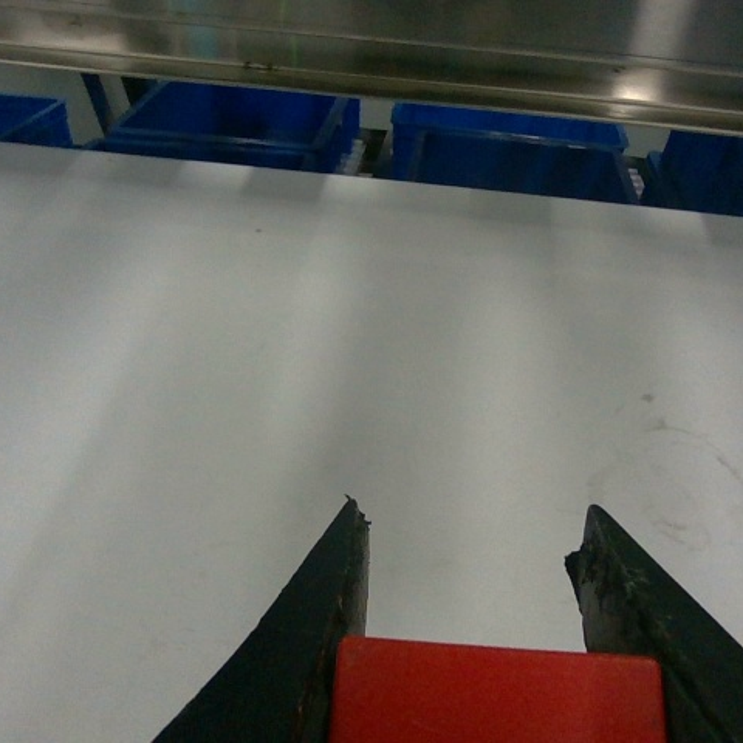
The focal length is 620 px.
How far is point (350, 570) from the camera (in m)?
0.081
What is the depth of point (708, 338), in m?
0.371
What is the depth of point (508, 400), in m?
0.335
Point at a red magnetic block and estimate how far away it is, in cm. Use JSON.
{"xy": [400, 692], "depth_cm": 6.5}
